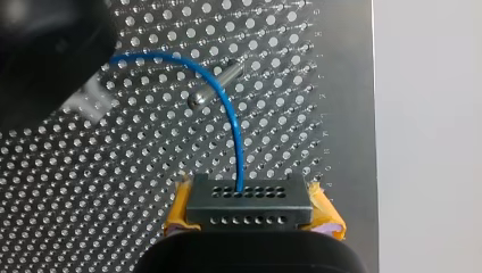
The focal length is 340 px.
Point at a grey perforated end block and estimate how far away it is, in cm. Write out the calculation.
Location: (272, 206)
Endpoints: (188, 202), (309, 202)
Apparent span = 309 - 188 = 121 px
True span: about 4.0 cm
Depth = focal length * true span / apparent span = 340 * 4.0 / 121 = 11.2 cm
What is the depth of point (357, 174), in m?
0.369
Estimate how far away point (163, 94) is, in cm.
36.8
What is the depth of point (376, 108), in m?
0.345
